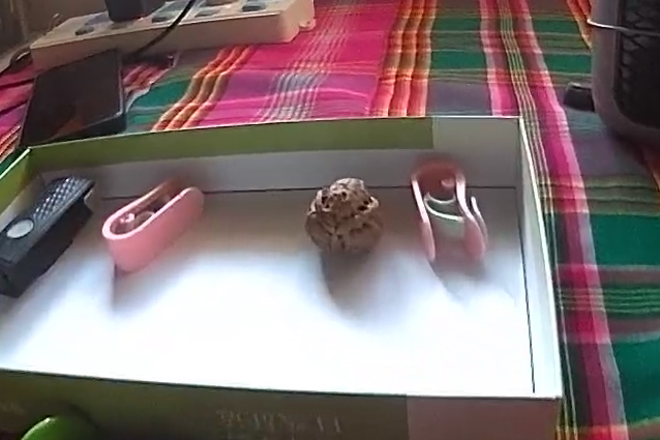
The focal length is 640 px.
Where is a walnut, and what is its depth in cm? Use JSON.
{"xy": [343, 214], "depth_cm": 23.0}
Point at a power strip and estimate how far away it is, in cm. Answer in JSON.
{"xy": [269, 13], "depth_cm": 43.3}
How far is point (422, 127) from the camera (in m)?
0.258
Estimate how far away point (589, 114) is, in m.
0.325
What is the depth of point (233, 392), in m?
0.158
